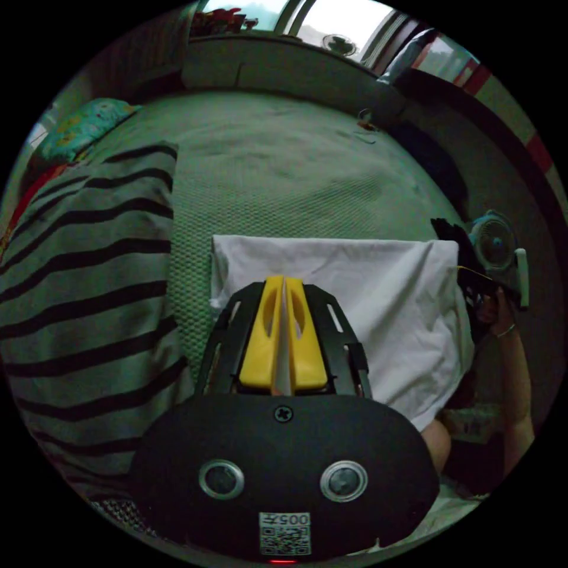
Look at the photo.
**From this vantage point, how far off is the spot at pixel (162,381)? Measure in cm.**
12.1

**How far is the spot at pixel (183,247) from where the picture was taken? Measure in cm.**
22.9

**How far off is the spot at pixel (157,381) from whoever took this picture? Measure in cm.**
11.6

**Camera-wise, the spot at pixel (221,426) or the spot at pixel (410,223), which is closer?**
spot at pixel (221,426)

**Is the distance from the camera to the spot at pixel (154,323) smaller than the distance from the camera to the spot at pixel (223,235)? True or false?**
True

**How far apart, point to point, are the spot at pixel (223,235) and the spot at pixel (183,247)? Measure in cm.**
7.1

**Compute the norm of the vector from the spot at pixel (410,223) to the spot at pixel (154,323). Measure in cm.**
64.0

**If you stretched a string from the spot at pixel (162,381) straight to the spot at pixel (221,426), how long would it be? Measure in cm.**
13.6

